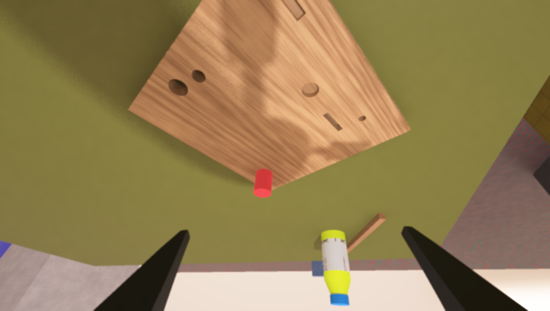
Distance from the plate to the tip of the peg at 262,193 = 2.6 centimeters
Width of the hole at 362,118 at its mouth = 0.6 centimeters
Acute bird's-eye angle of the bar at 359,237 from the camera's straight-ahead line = 1°
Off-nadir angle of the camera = 51°
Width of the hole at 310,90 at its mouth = 1.3 centimeters
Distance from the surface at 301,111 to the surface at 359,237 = 32.1 centimeters
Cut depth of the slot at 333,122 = 0.9 centimeters
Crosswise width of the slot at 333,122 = 0.5 centimeters
